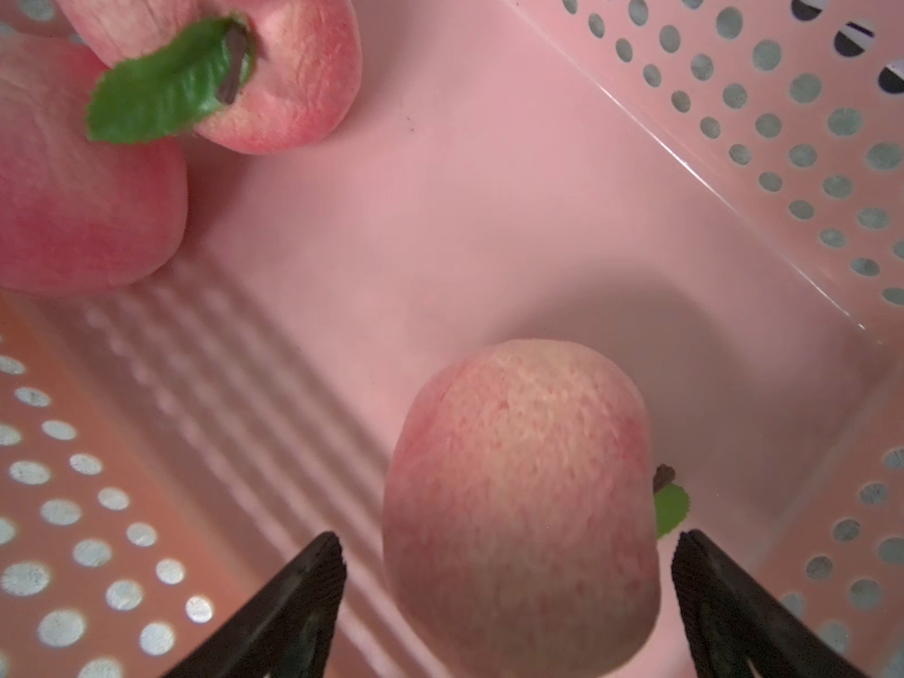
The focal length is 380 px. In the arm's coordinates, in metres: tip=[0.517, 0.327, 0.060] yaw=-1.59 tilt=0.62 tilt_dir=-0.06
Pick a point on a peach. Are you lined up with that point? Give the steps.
Peach: at (67, 210)
Spot straight below the gripper: (495, 499)
Offset right in the picture ≈ -0.124 m
Offset up in the picture ≈ 0.084 m
Picture right, in the arm's axes = (cos(yaw), sin(yaw)) = (cos(-1.59), sin(-1.59)) = (-0.019, -1.000)
Picture up, in the arm's axes = (-sin(yaw), cos(yaw)) = (1.000, -0.019)
Move = offset right × picture right + offset up × picture up = -0.124 × (-0.019, -1.000) + 0.084 × (1.000, -0.019) = (0.086, 0.122) m
Goal = tip + move = (0.517, 0.327) + (0.086, 0.122) = (0.603, 0.449) m
Length of the move = √(0.086² + 0.122²) = 0.149 m
Lined up (within 0.02 m)? 0.149 ≥ 0.02, so no
